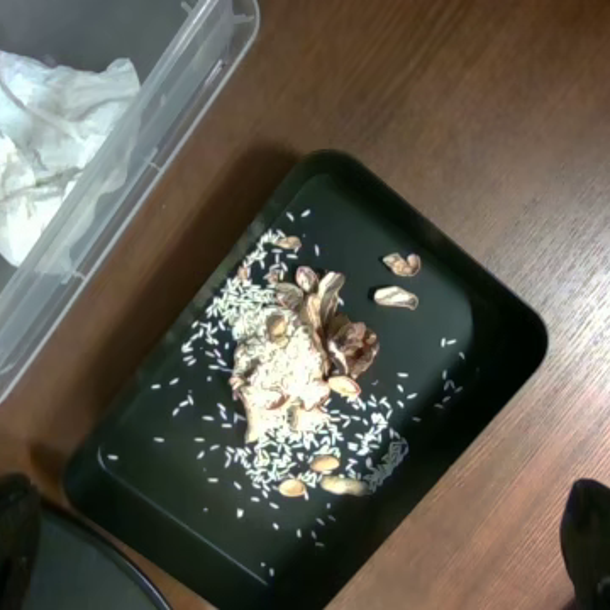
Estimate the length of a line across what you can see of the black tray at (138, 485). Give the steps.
True span ≈ 27.8 cm
Edge pixels: (171, 572), (442, 233)
Span in pixels = √((442 − 171)² + (572 − 233)²) = 434 px
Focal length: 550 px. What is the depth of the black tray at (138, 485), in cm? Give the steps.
Distance from the camera = focal length × true span ÷ span in pixels = 550 × 27.8 ÷ 434 = 35.2 cm
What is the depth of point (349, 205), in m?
0.348
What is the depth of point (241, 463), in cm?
37.5
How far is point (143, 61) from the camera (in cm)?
33.3
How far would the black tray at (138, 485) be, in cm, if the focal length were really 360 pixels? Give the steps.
Distance from the camera = focal length × true span ÷ span in pixels = 360 × 27.8 ÷ 434 = 23.1 cm
